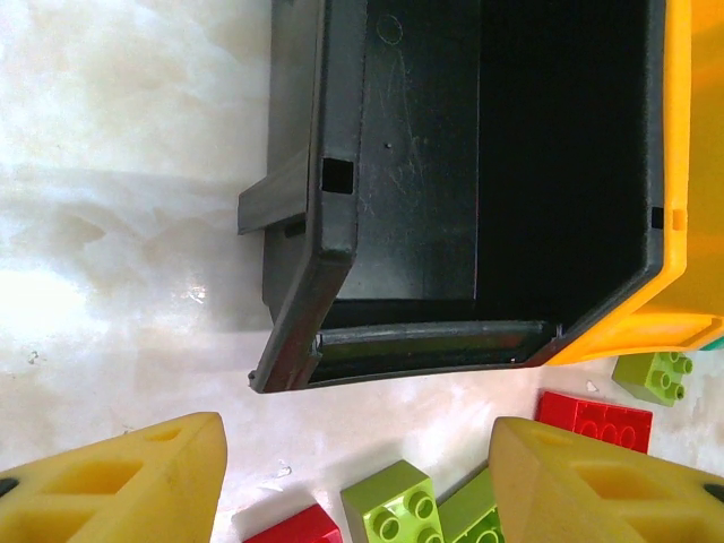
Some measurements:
Prompt: Say whether point column 696, row 84 sits closer to the lens than point column 582, row 444 does. Return JSON.
Response: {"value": false}

Prompt: Say whether point column 496, row 113 sits closer to the lens than point column 513, row 494 does. Return JSON.
Response: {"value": false}

Prompt: How far is it from point column 315, row 379 over to point column 513, row 494? [millimetres] Return JSON.
Response: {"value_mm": 69}

Prompt: Depth of point column 648, row 126 from the viewer? [millimetres] Return JSON.
Response: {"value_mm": 139}

Prompt: depth from camera for point column 27, row 404
[millimetres] Return JSON.
Response: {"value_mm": 131}

Prompt: Estimate how far point column 27, row 404 lies from point column 648, row 126 in the physical scene. [millimetres] Return JSON.
Response: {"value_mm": 209}

Prompt: Tell me if point column 315, row 379 is nearer to the camera than 60 mm. Return JSON.
Response: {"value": false}

Prompt: what is distance between point column 696, row 84 and point column 582, row 444
[millimetres] Return JSON.
Response: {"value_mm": 244}

